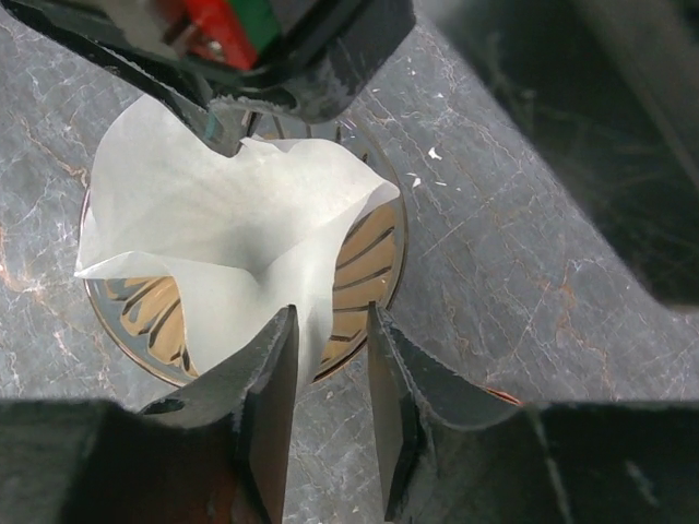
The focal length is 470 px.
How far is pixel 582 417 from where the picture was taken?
0.110 ft

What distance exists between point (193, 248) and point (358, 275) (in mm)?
59

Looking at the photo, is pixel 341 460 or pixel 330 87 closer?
pixel 330 87

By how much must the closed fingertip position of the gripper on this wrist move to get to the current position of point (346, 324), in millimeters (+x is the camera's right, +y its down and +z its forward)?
(4, 5, 15)

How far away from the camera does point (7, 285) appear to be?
30.3cm

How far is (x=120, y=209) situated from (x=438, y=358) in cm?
23.0

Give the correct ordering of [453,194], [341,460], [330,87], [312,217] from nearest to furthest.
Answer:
[330,87]
[312,217]
[341,460]
[453,194]

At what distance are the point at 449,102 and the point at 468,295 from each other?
143 millimetres

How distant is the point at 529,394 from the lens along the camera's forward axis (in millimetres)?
319

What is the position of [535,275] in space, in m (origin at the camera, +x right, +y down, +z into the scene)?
(0.130, 0.010, 0.333)

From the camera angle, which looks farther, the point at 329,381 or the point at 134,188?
the point at 329,381

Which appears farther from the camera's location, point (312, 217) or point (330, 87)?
point (312, 217)

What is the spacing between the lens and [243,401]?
0.248 feet

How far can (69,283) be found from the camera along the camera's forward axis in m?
0.31

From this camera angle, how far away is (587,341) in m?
0.33

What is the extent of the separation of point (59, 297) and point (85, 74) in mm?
160

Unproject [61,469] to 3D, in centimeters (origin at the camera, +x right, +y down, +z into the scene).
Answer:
(-1.9, 1.4, 3.0)

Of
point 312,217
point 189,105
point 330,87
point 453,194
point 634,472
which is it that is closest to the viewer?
point 634,472

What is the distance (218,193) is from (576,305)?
10.61 inches

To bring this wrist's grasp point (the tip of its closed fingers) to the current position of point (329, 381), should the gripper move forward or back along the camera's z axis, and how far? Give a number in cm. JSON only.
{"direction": "forward", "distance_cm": 16.0}

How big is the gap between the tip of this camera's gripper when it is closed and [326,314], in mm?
2

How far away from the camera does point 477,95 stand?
13.86 inches

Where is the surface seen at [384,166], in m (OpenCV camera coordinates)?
(0.025, -0.068, 0.337)

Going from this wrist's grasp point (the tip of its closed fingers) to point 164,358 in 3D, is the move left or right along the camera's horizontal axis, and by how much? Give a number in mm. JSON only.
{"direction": "left", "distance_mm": 56}

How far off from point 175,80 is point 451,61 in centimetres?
28.2

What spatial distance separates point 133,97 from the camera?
13.02 inches

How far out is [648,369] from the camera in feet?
1.08
